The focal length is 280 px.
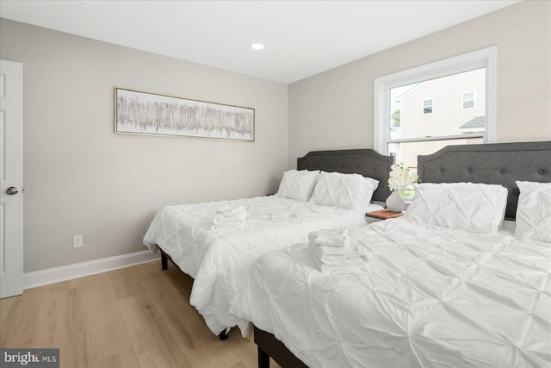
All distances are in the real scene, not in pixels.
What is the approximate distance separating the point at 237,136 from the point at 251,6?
185 cm

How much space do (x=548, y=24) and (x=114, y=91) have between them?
390 centimetres

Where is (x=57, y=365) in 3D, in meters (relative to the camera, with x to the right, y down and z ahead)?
(-1.27, 1.06, 1.62)

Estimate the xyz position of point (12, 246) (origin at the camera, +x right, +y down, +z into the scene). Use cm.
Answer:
(-229, 54, 242)

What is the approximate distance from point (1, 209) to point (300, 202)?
110 inches

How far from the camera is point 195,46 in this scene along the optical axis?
10.1 feet

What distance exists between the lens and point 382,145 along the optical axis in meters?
3.28

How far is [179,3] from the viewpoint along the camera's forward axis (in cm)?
224

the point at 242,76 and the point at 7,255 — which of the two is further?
the point at 242,76

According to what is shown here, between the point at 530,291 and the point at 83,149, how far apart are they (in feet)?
11.6

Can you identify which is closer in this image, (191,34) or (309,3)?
(309,3)

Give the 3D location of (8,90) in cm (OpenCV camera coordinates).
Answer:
(-227, -79, 237)

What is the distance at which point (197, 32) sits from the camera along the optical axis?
8.96ft

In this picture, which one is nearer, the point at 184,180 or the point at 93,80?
the point at 93,80

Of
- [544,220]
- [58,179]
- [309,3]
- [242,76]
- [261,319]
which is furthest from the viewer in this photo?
[242,76]

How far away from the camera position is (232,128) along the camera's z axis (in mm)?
3887

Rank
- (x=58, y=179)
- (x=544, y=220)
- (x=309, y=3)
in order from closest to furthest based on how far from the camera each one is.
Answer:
(x=544, y=220), (x=309, y=3), (x=58, y=179)

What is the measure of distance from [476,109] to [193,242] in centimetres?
278

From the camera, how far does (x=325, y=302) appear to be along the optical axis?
1080mm

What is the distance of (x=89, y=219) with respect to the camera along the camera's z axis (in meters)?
2.93

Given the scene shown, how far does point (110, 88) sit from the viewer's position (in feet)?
9.80

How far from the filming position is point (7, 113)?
237 cm

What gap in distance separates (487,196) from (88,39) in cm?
389
